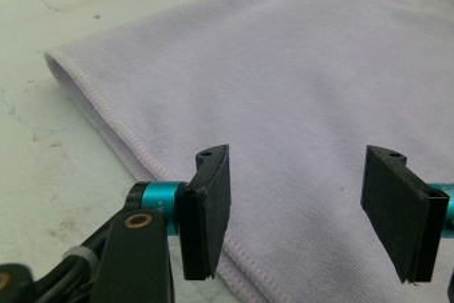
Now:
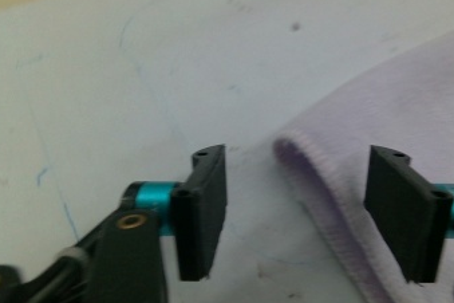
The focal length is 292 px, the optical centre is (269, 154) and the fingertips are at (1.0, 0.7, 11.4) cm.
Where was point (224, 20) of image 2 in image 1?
[42, 17]
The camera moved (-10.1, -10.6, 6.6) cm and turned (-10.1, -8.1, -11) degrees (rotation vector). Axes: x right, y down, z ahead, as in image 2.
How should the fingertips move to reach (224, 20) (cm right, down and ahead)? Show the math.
Match in image 1: (42, 17)
Lens distortion: small
Corrected for the turn = (42, 17) rotated by (10.1, 8.1, 11) degrees = (115, -75)
Parallax in x = 115 − 224 = -109 px
Pixels from centre = 115 − 269 = -154 px
Depth = (focal length × move right − pixels from centre × move ahead) / parallax = (292 × (-10.1) − (-154) × 6.6) / (-109) = (-2949.2 − (-1016.4)) / (-109) = -1932.8 / (-109) = 17.7 cm
Right of the camera = (x − centre x) × depth / focal length = (224 − 269) × 17.7 / 292 = -2.7 cm
Down from the camera = (y − centre y) × depth / focal length = (20 − 154) × 17.7 / 292 = -8.1 cm
From the fingertips = (right, down, depth) − fingertips = (-2.7, -8.1, 17.7) − (1.0, 0.7, 11.4) = (-3.7, -8.8, 6.3) cm
Between the fingers? no
